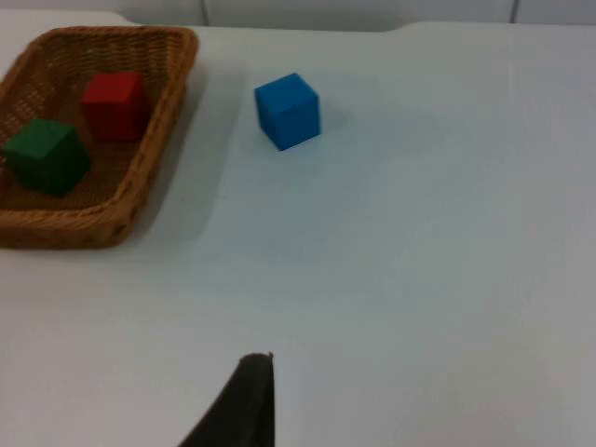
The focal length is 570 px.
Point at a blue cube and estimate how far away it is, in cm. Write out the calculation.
Location: (286, 101)
Edge pixels: (276, 80), (302, 140)
Apparent size = √((302 - 276)² + (140 - 80)²) = 65 px
True size ≈ 6.5 cm
Depth = focal length · true size / apparent size = 570 · 6.5 / 65 = 57.0 cm
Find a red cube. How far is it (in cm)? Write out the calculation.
Location: (115, 104)
Edge pixels: (81, 106), (149, 106)
Apparent size = 149 - 81 = 68 px
True size ≈ 6.9 cm
Depth = focal length · true size / apparent size = 570 · 6.9 / 68 = 57.8 cm
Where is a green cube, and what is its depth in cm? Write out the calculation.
Location: (48, 160)
Edge pixels: (21, 184), (76, 129)
Apparent size = √((76 - 21)² + (184 - 129)²) = 78 px
True size ≈ 7.7 cm
Depth = focal length · true size / apparent size = 570 · 7.7 / 78 = 56.3 cm
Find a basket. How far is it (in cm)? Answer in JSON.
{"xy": [44, 83], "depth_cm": 63.4}
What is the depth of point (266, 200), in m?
0.538
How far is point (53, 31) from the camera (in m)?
0.646
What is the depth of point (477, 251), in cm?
47.8
